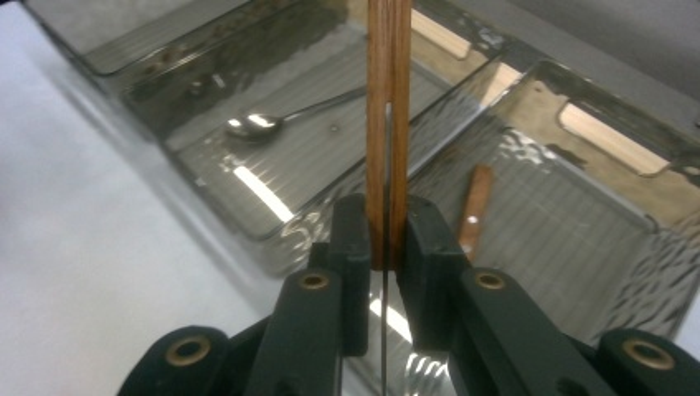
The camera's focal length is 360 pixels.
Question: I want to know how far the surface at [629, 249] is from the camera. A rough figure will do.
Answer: 11 inches

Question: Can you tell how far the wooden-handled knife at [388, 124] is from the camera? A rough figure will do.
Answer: 3 inches

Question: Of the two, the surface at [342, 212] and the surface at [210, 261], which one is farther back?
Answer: the surface at [210, 261]

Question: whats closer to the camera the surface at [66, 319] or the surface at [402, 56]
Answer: the surface at [402, 56]

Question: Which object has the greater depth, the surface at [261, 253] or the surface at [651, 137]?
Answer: the surface at [651, 137]

